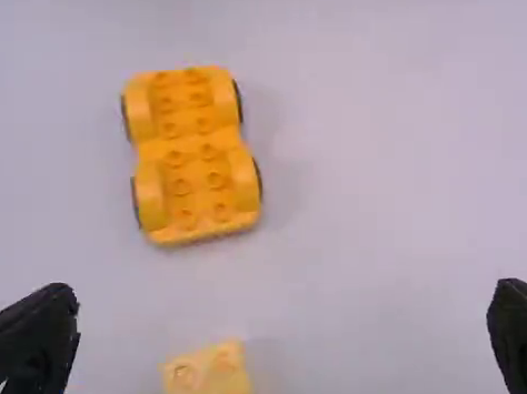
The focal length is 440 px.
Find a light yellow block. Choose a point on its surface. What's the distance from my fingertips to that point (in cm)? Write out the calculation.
Where the fingertips would meet: at (285, 305), depth ≈ 9.5 cm
Light yellow block: at (209, 377), depth ≈ 16.9 cm
Forward = object depth - fingertip depth = 16.9 - 9.5 = 7.4 cm
Right of the fingertips ≈ -2.9 cm
Down from the fingertips ≈ 5.6 cm
Straight-line distance = √(forward² + right² + down²) = √(7.4² + (-2.9)² + 5.6²) = 9.7 cm
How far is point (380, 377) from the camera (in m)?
0.198
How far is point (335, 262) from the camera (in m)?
0.221
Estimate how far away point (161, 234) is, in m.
0.199
